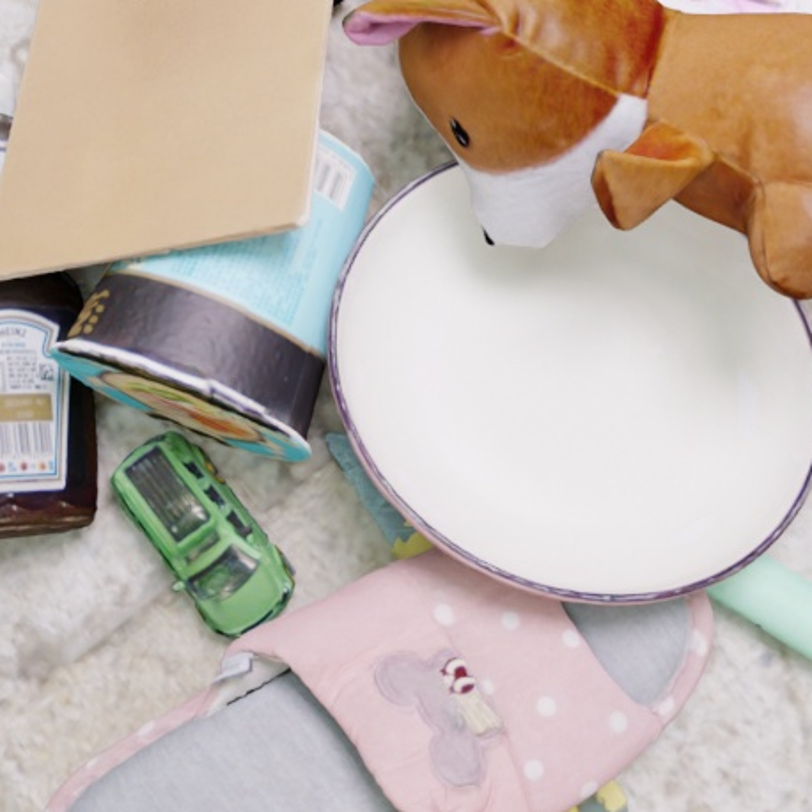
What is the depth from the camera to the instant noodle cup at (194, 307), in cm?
65.6
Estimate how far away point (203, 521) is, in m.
0.650
